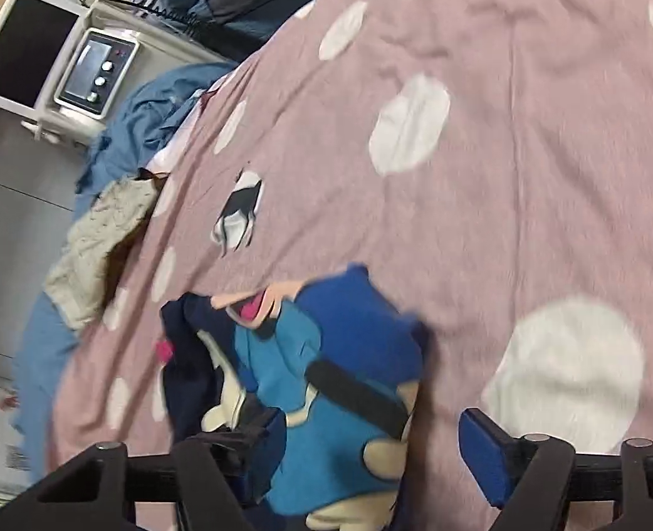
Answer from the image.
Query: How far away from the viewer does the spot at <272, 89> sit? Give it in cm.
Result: 47.4 centimeters
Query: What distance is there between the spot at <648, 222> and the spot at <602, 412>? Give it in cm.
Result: 7.4 centimeters
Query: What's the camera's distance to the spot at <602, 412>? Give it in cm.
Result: 13.7 centimeters
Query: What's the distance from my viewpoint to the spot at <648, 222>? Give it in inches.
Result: 5.7 inches
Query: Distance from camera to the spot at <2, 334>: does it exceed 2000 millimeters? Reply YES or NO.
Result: NO
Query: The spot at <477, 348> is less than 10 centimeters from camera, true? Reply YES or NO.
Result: NO
